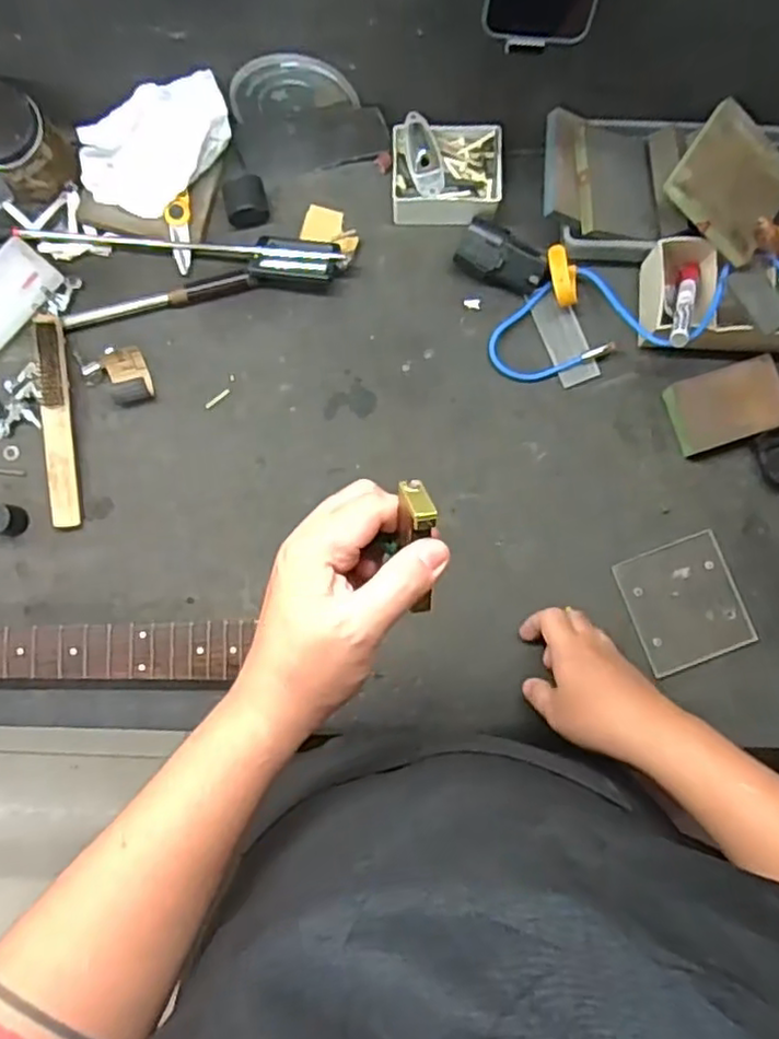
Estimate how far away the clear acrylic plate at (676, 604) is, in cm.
67.2
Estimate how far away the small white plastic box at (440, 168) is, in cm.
67.9
